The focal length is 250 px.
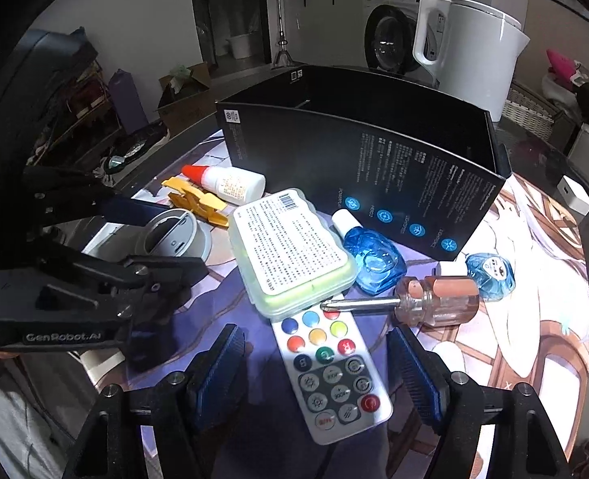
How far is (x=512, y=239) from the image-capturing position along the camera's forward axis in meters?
0.142

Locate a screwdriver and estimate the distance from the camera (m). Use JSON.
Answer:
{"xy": [425, 300], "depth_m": 0.101}

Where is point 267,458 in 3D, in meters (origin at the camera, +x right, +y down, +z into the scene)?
(-0.015, 0.100, 0.081)

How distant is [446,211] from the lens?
0.111 metres

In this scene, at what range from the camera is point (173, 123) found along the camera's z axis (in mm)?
1192

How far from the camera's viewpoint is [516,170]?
7.96 inches

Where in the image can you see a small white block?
[575, 198]

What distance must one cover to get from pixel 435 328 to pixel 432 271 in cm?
3.7

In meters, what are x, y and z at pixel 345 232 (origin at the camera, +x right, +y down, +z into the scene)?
(0.029, -0.004, 0.141)

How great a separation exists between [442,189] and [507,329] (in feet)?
0.321

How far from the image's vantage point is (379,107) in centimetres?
19.2

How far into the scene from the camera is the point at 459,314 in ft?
0.320

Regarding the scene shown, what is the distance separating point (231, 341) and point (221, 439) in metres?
0.054

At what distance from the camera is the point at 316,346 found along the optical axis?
0.108 m

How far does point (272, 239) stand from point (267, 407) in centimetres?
8.7

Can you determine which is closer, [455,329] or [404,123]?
[455,329]

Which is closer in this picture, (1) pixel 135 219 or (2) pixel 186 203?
(1) pixel 135 219

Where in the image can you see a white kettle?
(474, 41)

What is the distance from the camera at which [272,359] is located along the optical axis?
4.42 inches

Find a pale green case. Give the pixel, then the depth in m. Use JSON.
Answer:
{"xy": [290, 248], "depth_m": 0.129}

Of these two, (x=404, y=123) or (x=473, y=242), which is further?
(x=404, y=123)

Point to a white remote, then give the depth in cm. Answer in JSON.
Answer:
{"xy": [331, 369], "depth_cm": 10.1}
